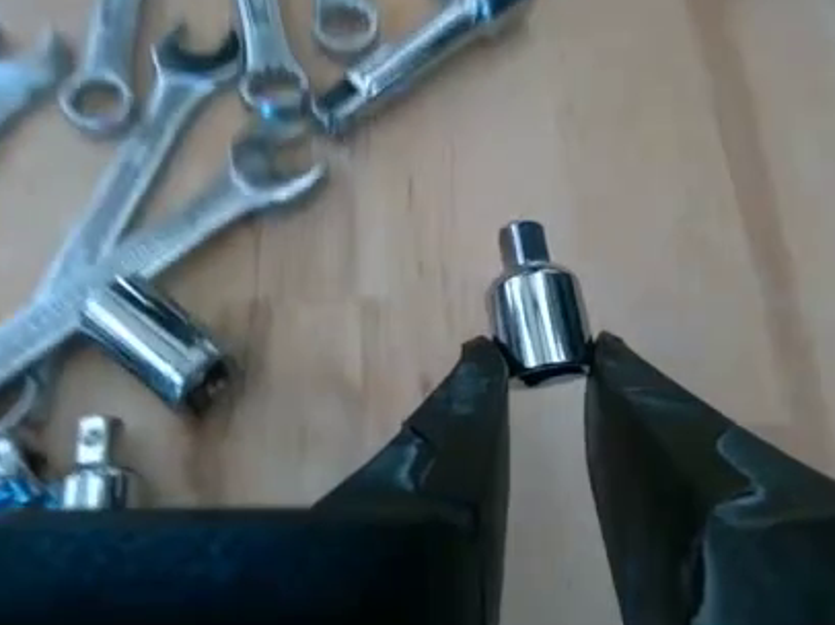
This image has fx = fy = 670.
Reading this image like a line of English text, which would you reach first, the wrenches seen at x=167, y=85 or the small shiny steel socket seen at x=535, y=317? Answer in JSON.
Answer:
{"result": "the wrenches"}
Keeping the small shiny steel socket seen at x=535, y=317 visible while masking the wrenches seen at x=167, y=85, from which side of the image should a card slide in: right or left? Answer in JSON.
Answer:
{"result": "left"}
